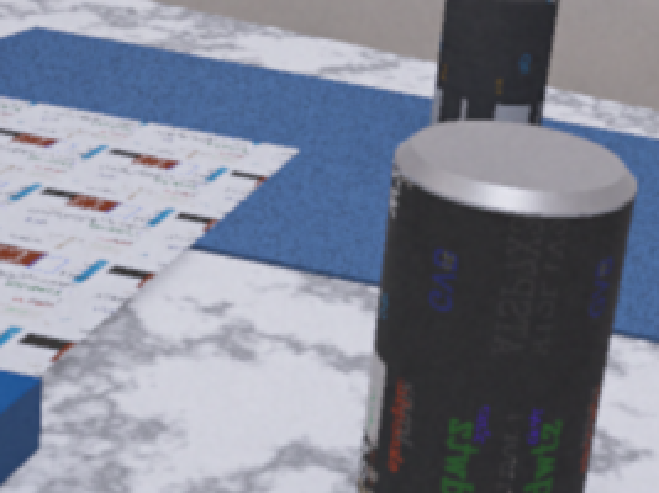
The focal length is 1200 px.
Prompt: Report the depth difference of the surface at (512,13) with respect to the surface at (581,294). Report lengths in inches. Round it. Number only.
Response: 14

Prompt: the surface at (317,97) vs the can near (489,358), which is further away
Response: surface at (317,97)

Prompt: Quick one: depth of the surface at (457,292) in inches? Round it. Number only.
Response: 12

Prompt: i need the depth for the surface at (568,481)
Report lengths in inches. Round it. Number only.
Response: 13

